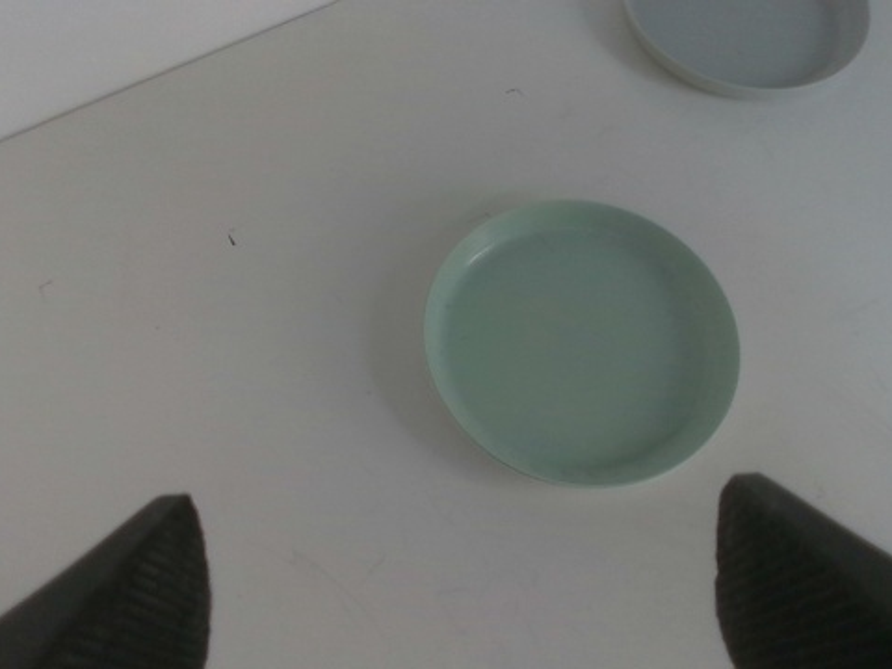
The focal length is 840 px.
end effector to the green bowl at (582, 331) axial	15.4 inches
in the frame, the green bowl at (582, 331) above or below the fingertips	above
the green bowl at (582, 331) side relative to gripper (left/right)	right
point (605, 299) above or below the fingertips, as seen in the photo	above
